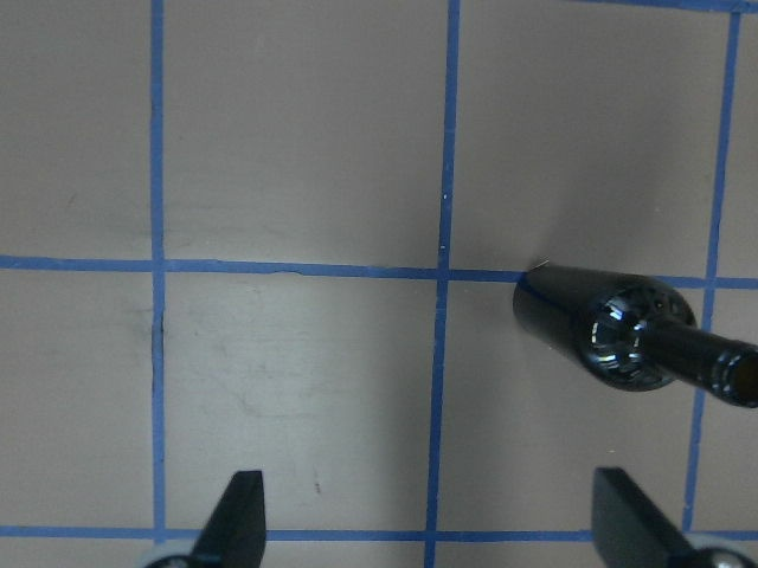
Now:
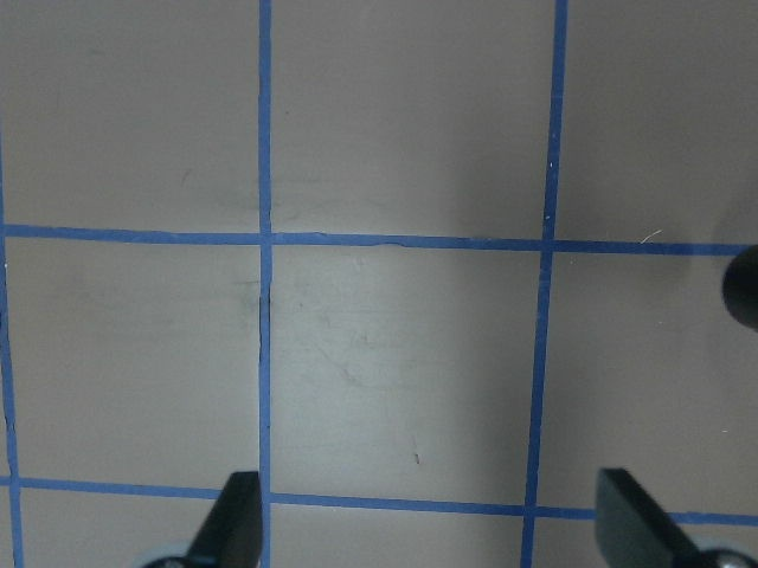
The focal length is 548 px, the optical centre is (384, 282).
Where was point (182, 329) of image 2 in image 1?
[69, 360]
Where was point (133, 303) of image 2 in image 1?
[13, 333]
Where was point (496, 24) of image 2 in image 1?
[391, 58]
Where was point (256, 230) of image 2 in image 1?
[148, 256]
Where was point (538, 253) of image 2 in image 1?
[434, 282]
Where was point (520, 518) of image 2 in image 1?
[421, 544]
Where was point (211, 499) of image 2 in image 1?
[100, 538]
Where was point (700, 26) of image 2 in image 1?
[582, 68]
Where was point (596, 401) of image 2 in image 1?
[491, 425]
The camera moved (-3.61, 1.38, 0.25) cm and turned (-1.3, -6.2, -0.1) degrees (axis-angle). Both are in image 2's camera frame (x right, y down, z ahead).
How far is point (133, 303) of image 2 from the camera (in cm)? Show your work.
Match in image 1: (13, 333)
Lens distortion: small
Without the rotation = (13, 333) rotated by (1.3, 6.2, 0.1) degrees = (94, 317)
Shift in x = 94 − 133 = -39 px
Pixels from centre = 94 − 384 = -290 px
Depth = (focal length × move right − pixels from centre × move ahead) ÷ shift = (548 × (-3.61) − (-290) × 0.25) ÷ (-39) = (-1978.28 − (-72.5)) ÷ (-39) = -1905.78 ÷ (-39) = 48.9 cm
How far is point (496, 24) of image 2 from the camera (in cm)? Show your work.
Match in image 1: (391, 58)
Lens distortion: small
Without the rotation = (391, 58) rotated by (1.3, 6.2, 0.1) degrees = (451, 42)
Shift in x = 451 − 496 = -45 px
Pixels from centre = 451 − 384 = 67 px
Depth = (focal length × move right − pixels from centre × move ahead) ÷ shift = (548 × (-3.61) − 67 × 0.25) ÷ (-45) = (-1978.28 − 16.75) ÷ (-45) = -1995.03 ÷ (-45) = 44.3 cm
